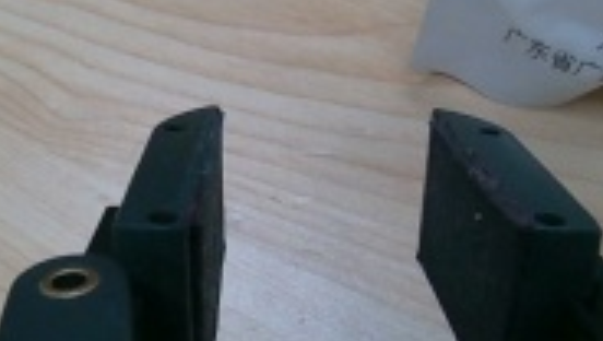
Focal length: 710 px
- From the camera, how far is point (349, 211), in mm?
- 162 mm
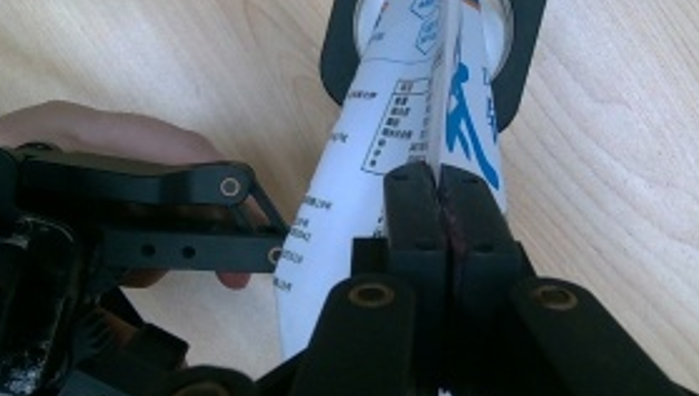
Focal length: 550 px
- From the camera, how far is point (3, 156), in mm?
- 138 mm
